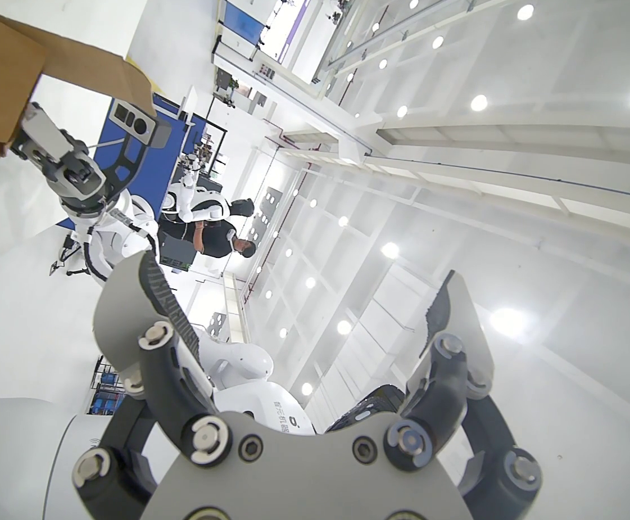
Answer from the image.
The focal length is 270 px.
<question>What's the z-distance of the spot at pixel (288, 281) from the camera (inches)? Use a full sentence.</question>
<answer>Relative to the camera, the spot at pixel (288, 281) sits at a depth of 309.0 inches.</answer>
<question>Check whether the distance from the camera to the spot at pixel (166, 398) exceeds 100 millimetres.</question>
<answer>Nope.</answer>
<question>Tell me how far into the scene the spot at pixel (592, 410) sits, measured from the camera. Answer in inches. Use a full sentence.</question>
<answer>From where the picture was taken, the spot at pixel (592, 410) is about 88.0 inches away.</answer>
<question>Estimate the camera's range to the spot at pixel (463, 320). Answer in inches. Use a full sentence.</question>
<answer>The range from the camera to the spot at pixel (463, 320) is 3.8 inches.</answer>
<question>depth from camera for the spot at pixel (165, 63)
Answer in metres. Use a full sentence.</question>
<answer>From where the picture was taken, the spot at pixel (165, 63) is about 3.246 metres away.</answer>
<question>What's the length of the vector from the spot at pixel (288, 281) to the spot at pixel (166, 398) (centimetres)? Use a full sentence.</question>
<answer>The 3D distance between the spot at pixel (288, 281) and the spot at pixel (166, 398) comes to 784.0 centimetres.</answer>
